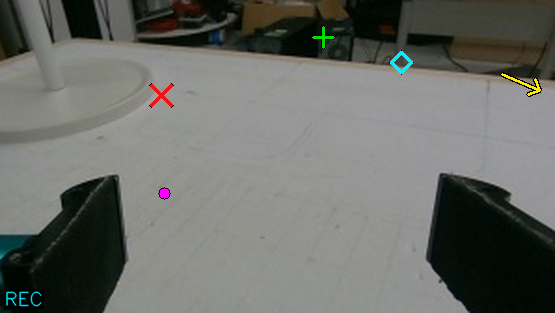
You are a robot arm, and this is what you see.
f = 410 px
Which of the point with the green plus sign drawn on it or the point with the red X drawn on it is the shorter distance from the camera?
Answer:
The point with the red X drawn on it.
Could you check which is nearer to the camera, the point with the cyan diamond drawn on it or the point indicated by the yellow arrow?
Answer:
The point indicated by the yellow arrow.
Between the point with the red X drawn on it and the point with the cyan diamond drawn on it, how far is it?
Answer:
69.3 inches.
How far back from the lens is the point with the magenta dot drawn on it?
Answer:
10.5 inches.
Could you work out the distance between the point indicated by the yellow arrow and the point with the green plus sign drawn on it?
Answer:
57.5 inches.
